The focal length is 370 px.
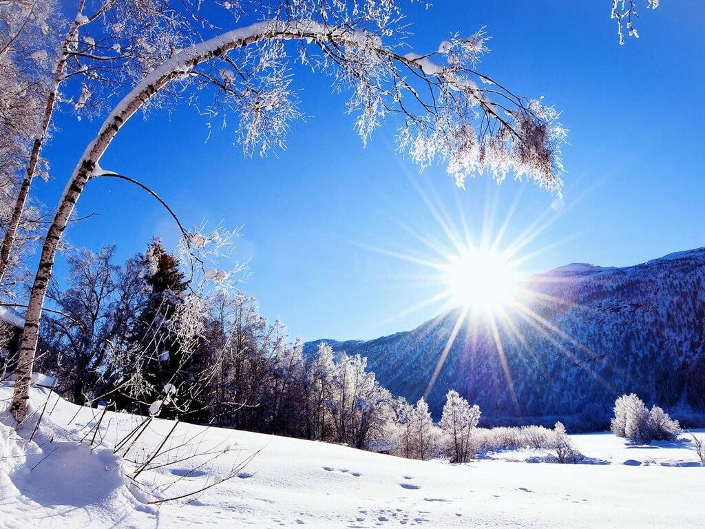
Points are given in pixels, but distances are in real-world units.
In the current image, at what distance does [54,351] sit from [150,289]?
9.26 m

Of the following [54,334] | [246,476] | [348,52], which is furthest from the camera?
[54,334]

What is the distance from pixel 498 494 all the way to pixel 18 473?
163 inches

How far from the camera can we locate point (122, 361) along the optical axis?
281 cm

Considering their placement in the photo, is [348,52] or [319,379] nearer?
[348,52]

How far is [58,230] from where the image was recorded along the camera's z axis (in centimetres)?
308

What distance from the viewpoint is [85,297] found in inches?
786

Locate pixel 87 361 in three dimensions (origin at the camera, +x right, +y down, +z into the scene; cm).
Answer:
(-1315, 484, 1827)

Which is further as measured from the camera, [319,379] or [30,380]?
[319,379]

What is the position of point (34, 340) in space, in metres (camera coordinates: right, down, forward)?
(-2.62, 0.63, 3.03)

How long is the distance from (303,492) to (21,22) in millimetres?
7154

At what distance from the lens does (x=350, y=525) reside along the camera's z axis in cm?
241

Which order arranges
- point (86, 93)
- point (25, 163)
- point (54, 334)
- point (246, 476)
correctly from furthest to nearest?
point (54, 334)
point (25, 163)
point (86, 93)
point (246, 476)

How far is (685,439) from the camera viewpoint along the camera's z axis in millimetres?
41250

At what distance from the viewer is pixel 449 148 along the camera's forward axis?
355cm

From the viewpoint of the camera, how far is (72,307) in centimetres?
1972

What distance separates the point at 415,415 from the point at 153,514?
122ft

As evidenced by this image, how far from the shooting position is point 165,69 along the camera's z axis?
3.05m

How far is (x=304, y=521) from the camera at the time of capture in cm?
240

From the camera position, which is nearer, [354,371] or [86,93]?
[86,93]

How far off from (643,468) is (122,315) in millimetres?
21171

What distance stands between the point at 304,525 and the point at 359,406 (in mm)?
30859

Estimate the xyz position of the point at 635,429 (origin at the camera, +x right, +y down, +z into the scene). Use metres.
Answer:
(33.01, 19.21, 42.84)
